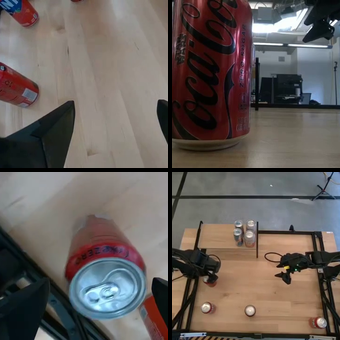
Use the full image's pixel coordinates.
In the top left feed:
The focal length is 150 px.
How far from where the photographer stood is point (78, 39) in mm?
404

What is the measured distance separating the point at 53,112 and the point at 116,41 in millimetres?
311

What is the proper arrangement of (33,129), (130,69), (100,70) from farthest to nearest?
(100,70) → (130,69) → (33,129)

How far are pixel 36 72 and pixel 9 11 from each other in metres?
0.18

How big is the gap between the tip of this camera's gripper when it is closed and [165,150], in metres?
0.20

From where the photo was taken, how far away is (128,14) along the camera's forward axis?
38.0 cm

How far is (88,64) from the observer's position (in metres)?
0.36

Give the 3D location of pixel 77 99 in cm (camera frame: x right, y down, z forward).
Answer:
(-1.3, 3.4, 33.6)

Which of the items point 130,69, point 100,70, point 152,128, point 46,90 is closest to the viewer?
point 152,128

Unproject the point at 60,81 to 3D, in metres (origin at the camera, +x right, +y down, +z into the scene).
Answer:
(-0.055, -0.005, 0.370)

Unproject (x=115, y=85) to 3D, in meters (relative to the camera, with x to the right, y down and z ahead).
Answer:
(0.068, 0.002, 0.317)

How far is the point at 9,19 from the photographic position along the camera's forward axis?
0.55 metres

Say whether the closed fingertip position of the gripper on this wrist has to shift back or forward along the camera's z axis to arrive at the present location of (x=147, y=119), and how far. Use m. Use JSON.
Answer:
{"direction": "forward", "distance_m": 0.162}

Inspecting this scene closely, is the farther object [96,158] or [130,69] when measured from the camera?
[130,69]

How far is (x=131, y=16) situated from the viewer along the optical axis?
0.37 m

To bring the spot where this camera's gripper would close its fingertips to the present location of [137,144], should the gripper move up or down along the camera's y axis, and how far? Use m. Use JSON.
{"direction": "down", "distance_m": 0.089}

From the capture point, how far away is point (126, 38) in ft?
1.16

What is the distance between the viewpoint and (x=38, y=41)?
0.45 m

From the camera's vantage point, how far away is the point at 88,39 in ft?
1.28

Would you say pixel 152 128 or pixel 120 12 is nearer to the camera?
pixel 152 128

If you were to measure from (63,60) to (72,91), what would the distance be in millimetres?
91

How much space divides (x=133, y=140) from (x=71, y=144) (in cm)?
12.1

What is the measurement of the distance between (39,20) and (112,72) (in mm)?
309

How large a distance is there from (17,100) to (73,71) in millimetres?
136

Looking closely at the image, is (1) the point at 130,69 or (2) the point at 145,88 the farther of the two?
(1) the point at 130,69

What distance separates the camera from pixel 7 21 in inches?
21.60

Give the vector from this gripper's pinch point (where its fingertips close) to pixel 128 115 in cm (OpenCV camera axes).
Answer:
(6.1, 4.3, 17.7)
